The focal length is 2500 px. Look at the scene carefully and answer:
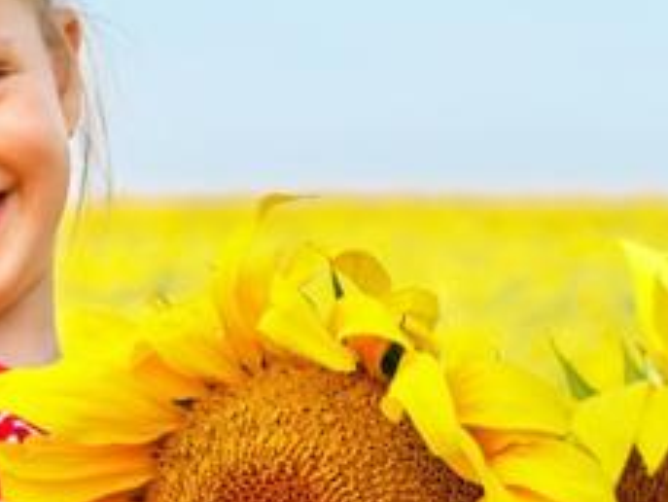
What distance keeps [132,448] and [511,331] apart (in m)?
6.95

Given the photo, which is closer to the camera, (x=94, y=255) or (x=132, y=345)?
(x=132, y=345)

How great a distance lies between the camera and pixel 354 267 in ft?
5.27

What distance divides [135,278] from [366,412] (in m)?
8.74

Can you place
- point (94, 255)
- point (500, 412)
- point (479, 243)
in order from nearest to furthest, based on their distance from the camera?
point (500, 412) < point (94, 255) < point (479, 243)

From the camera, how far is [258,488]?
5.23 feet

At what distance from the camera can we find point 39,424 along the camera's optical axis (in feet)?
5.40

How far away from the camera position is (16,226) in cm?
195

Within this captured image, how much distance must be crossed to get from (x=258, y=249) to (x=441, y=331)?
0.13 meters

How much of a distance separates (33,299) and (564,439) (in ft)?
1.98

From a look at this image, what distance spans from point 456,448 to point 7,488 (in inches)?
13.1

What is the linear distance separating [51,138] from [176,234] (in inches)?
527

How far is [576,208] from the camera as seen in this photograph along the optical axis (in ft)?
61.9

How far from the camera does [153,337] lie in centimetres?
161

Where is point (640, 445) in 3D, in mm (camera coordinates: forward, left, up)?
(1697, -208, -132)

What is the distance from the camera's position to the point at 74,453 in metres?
1.66

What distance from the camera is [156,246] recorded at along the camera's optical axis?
13.2 metres

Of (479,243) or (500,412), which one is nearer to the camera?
(500,412)

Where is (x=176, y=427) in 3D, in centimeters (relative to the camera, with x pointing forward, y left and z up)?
(165, 10, -12)

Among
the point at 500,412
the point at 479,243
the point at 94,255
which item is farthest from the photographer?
the point at 479,243

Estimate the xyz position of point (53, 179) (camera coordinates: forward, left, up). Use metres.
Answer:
(1.97, 0.22, 0.06)

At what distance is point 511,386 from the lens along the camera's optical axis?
154 centimetres
